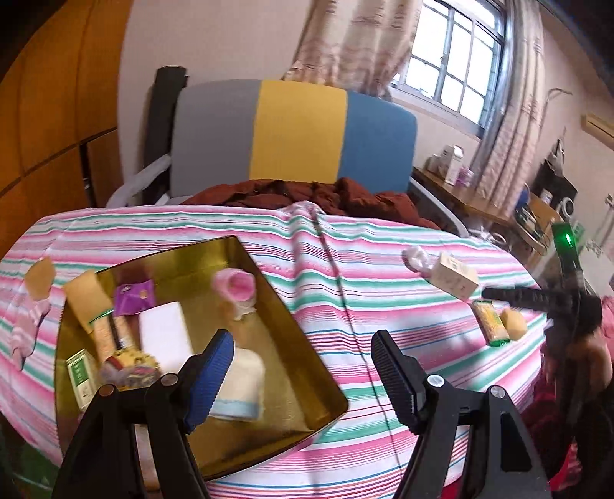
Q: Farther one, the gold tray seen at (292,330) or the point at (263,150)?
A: point at (263,150)
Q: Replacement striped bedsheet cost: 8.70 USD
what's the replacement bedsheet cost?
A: 8.70 USD
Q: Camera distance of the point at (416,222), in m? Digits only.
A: 0.582
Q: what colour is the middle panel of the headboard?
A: It's yellow.
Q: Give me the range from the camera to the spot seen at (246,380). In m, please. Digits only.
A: 0.184
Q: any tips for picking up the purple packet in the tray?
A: Grip it gently from above and keep the fingers clear of the items packed around it.
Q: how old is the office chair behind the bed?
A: Can't tell its age from a photo.
